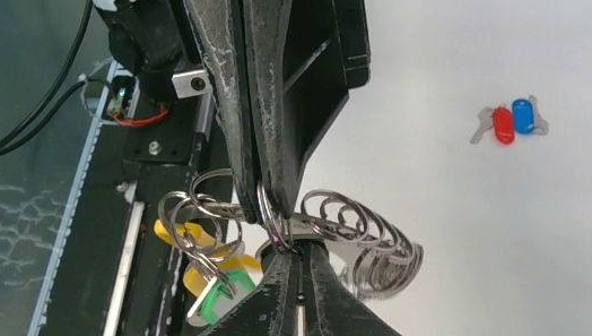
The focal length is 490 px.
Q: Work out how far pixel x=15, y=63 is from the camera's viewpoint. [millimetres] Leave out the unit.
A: 597
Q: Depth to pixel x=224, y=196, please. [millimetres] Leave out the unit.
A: 507
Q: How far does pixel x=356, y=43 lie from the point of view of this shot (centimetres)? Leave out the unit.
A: 18
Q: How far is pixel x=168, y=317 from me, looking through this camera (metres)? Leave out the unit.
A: 0.44
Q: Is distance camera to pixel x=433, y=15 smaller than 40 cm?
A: nope
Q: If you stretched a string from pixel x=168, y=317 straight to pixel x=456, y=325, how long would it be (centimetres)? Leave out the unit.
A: 26
